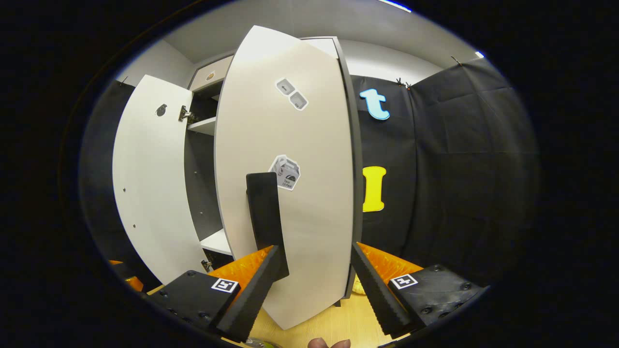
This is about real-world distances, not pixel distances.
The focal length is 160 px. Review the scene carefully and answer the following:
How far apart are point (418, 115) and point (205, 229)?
1.457m

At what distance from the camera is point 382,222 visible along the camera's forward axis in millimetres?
957

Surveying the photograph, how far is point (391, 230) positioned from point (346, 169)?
961 millimetres

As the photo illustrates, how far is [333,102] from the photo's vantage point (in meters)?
0.280

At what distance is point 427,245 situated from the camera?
0.753m

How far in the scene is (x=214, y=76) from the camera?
33.5cm

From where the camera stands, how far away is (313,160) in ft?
0.907

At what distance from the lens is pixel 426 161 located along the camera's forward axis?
832 millimetres

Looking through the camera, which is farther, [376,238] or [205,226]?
[376,238]

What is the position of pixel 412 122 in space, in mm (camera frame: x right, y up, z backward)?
(766, 470, -909)

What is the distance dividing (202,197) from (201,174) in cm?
9.6

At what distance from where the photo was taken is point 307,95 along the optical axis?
26.3cm

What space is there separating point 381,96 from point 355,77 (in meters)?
0.277

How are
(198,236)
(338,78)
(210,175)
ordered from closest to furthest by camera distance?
(338,78) < (198,236) < (210,175)

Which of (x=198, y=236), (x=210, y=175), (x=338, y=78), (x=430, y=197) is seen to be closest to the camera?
(x=338, y=78)

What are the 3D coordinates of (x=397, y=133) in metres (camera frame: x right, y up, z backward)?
(0.603, 0.352, -0.917)

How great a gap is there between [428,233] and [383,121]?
0.938 meters

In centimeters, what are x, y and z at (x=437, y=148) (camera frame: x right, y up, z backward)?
(81.2, 21.1, -72.6)

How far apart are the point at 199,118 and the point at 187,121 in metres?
0.071

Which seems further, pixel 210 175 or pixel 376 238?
pixel 376 238

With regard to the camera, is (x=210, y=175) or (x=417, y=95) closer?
(x=210, y=175)

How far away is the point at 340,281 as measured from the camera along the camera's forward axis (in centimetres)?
32.2
